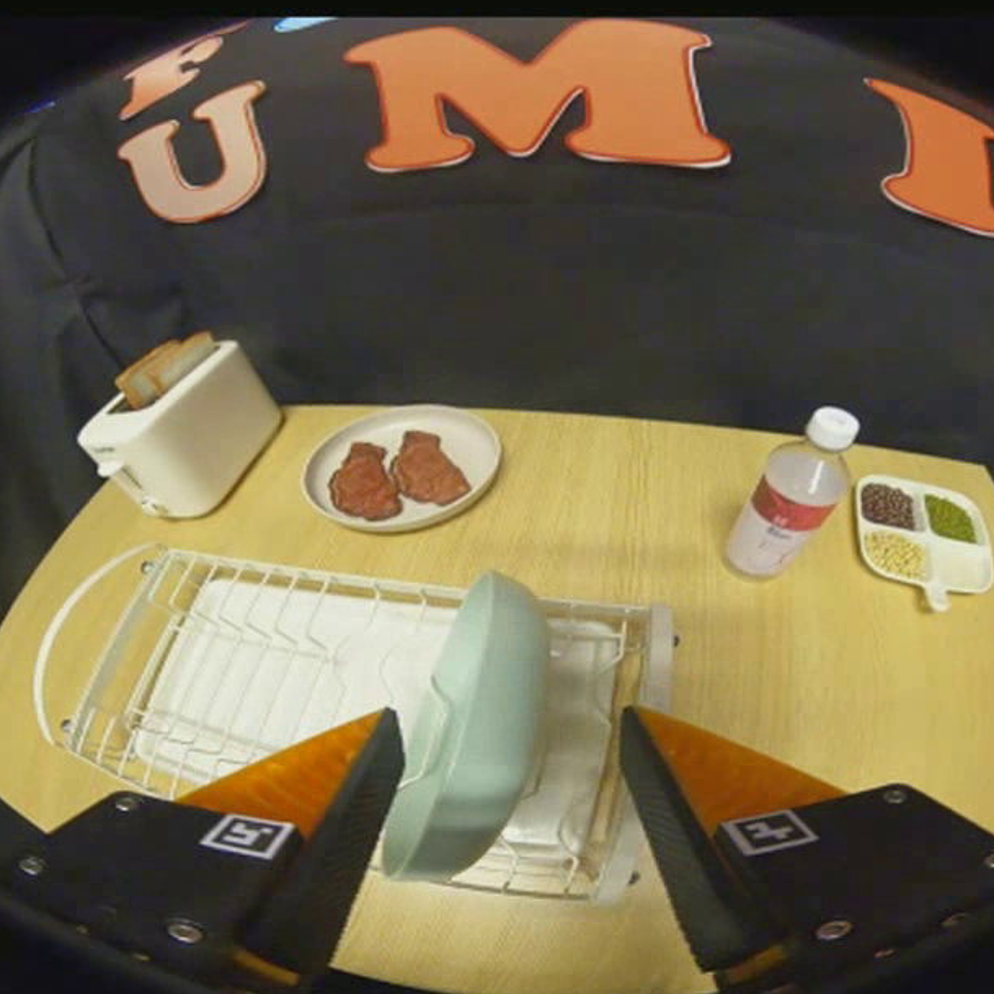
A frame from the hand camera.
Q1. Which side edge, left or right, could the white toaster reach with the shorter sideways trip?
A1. left

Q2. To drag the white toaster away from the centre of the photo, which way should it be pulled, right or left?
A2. left

